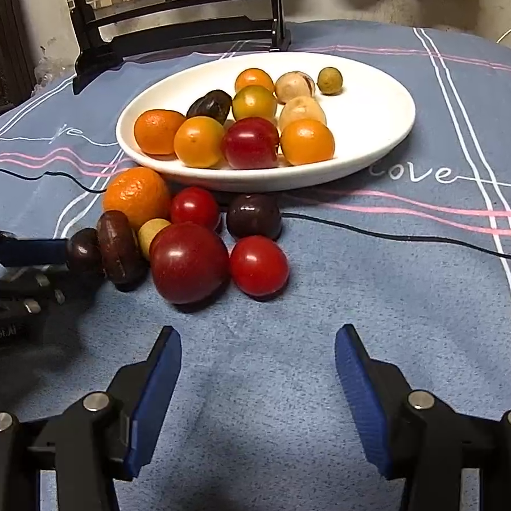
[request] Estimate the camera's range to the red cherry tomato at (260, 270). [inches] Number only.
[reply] 6.7
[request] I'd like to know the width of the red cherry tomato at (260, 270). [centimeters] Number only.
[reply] 2.9
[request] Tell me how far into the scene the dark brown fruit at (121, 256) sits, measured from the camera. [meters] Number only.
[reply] 0.174
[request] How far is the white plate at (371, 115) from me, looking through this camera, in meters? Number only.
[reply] 0.283
